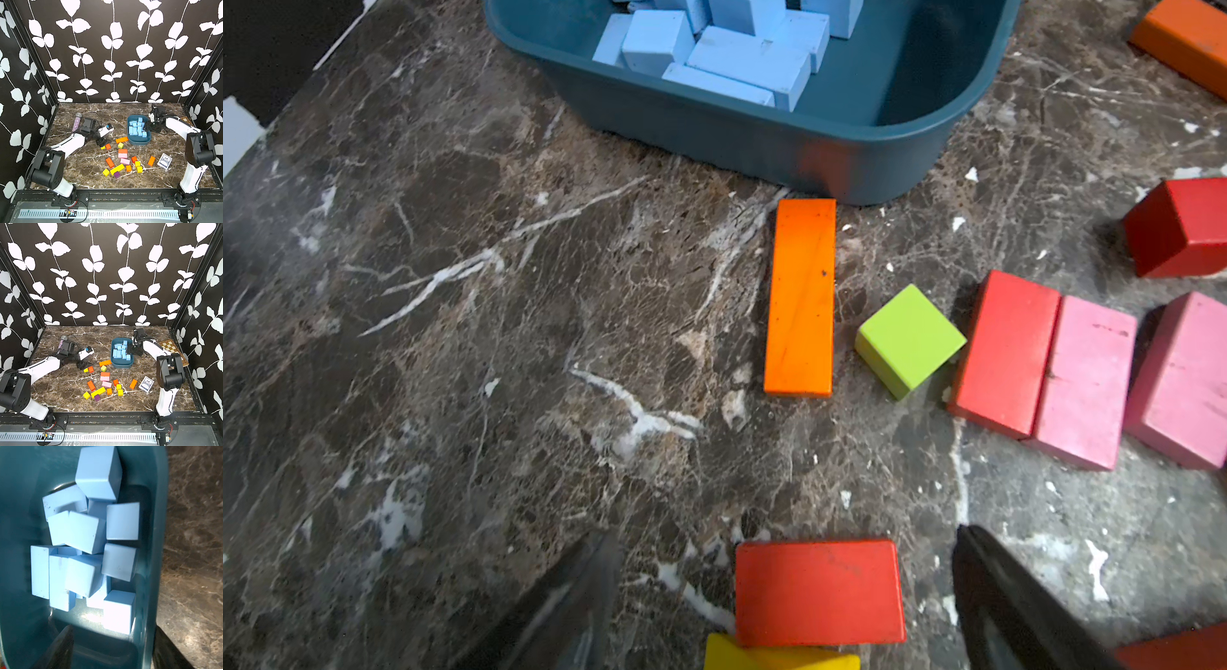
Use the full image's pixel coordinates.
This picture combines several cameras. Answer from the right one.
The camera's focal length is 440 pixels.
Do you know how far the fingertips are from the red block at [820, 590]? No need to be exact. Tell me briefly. Right now, the red block at [820, 590] is 3 in from the gripper tips.
